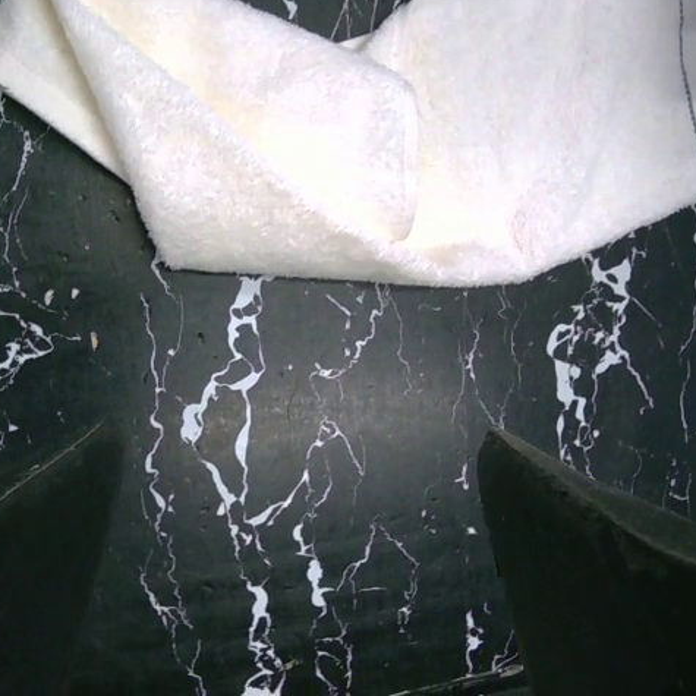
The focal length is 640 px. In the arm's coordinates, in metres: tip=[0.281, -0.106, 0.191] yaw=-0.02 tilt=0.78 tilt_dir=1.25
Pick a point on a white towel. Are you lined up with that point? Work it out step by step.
White towel: pixel (438, 153)
Where the gripper would land if lowered vertically: (204, 339)
Error right in the image ≈ 0.123 m
Error up in the image ≈ 0.095 m
Image right, in the arm's axes = (cos(yaw), sin(yaw)) = (cos(-0.02), sin(-0.02)) = (1.000, -0.020)
Image up, in the arm's axes = (-sin(yaw), cos(yaw)) = (0.020, 1.000)
Move = error right × image right + error up × image up = 0.123 × (1.000, -0.020) + 0.095 × (0.020, 1.000) = (0.125, 0.093) m
Goal = tip + move = (0.281, -0.106) + (0.125, 0.093) = (0.406, -0.013) m
Length of the move = √(0.125² + 0.093²) = 0.156 m
Lined up (within 0.02 m)? 0.156 ≥ 0.02, so no
